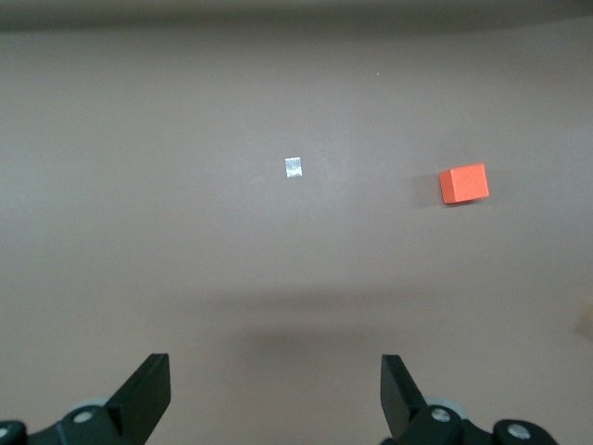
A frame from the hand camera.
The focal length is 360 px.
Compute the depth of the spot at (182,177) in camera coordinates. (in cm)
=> 56.8
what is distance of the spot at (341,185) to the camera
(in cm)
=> 56.3
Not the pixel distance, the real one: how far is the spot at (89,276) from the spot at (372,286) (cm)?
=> 45.7
